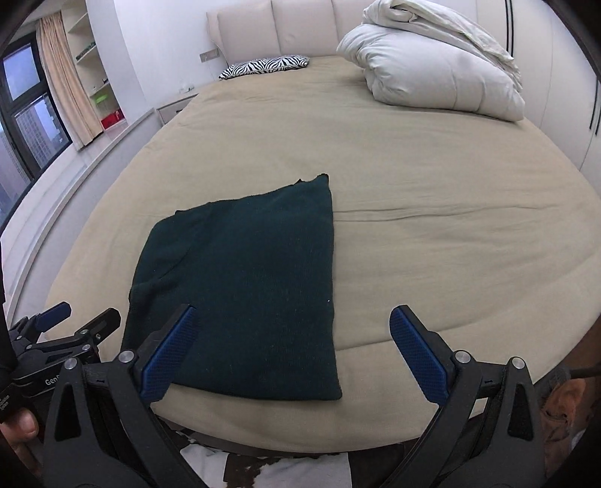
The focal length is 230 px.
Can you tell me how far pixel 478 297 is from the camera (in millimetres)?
152

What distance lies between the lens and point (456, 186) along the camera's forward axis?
23.8 cm

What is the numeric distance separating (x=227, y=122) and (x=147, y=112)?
5.716ft

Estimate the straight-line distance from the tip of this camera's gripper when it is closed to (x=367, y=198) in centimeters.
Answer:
15.8

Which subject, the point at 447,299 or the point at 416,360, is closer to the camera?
the point at 416,360

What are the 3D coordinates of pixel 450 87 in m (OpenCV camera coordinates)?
(0.418, -0.425, 0.418)

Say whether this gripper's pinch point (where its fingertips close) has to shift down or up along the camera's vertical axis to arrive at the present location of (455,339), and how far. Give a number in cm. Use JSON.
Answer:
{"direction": "down", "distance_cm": 3.7}

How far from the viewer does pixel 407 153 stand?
0.938 ft

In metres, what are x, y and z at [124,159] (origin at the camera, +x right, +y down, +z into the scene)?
(-1.343, -0.665, 1.377)

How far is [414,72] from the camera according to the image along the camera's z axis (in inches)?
15.97

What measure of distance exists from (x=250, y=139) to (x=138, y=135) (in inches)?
72.87

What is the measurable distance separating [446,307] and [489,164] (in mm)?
275

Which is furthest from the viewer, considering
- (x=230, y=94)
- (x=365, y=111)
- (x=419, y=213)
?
(x=230, y=94)

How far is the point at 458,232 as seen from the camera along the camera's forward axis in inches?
7.59

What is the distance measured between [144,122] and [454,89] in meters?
2.175

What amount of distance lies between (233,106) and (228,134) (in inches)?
7.96

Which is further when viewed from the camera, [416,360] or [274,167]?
[274,167]

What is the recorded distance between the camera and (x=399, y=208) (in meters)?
0.223

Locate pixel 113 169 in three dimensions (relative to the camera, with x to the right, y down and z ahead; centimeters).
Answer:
(-135.6, -55.5, 127.8)

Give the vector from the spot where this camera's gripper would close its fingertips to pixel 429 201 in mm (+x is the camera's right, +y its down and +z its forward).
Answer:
(148, -84, 98)

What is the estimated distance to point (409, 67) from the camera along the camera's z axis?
0.398m

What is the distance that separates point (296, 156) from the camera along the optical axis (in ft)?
0.992

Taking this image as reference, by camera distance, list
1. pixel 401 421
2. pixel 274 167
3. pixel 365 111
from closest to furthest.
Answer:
pixel 401 421, pixel 274 167, pixel 365 111

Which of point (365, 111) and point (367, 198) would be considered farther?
point (365, 111)

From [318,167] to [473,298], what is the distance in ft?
0.745

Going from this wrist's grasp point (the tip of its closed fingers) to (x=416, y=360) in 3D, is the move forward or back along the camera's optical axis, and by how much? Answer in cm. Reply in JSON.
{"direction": "back", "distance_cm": 5.3}

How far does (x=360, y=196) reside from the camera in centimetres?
24.1
